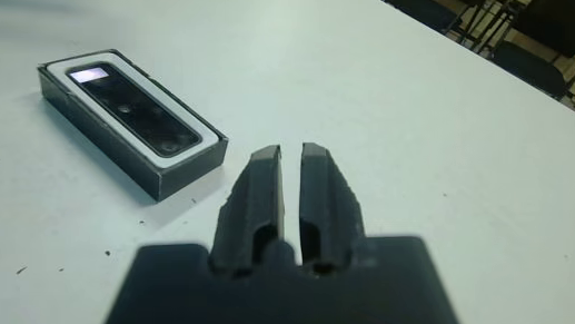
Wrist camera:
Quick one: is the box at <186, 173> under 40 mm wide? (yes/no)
no
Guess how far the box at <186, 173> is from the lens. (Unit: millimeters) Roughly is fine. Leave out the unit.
178
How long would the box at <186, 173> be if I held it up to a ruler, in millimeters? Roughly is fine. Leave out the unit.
107
